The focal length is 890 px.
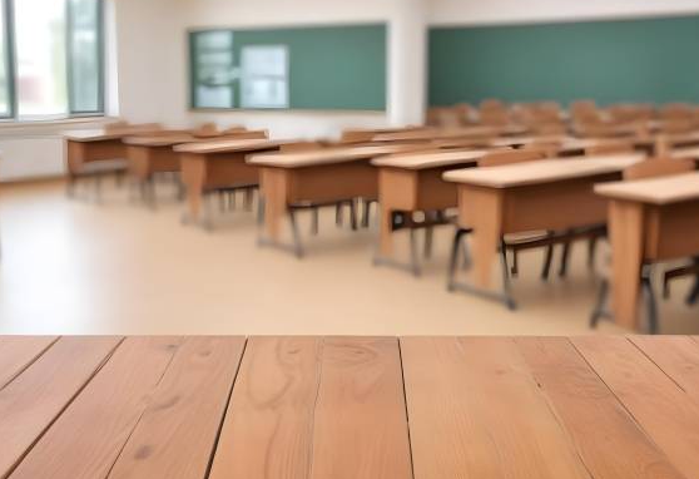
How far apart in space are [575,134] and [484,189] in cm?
518

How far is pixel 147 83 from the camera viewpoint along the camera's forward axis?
12.8 m

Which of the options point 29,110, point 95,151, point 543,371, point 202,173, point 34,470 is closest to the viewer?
point 34,470

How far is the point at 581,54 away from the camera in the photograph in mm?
11870

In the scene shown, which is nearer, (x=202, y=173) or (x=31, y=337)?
(x=31, y=337)

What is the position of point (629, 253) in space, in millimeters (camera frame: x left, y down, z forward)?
(-1368, 70, 4328)

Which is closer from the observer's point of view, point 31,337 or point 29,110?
point 31,337

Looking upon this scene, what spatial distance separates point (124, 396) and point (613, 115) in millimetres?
10191

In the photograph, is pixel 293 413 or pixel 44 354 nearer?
pixel 293 413

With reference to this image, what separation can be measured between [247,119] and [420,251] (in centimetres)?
700

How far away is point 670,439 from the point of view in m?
1.37

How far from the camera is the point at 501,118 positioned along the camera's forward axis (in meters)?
11.3

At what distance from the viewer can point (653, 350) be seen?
5.94ft

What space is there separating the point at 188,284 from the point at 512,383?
4.31 meters

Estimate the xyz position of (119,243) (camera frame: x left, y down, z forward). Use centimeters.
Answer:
(180, 3, 706)

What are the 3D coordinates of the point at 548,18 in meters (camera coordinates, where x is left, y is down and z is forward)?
(-2.67, -2.98, 11.94)

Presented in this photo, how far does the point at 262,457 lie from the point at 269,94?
39.4 ft

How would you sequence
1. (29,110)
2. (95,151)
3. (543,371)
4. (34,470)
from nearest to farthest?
(34,470) → (543,371) → (95,151) → (29,110)

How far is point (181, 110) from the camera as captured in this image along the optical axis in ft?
43.9

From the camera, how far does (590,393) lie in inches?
61.7

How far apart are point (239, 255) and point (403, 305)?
73.2 inches

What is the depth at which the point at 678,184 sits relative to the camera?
4414mm

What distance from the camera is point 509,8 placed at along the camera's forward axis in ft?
40.1
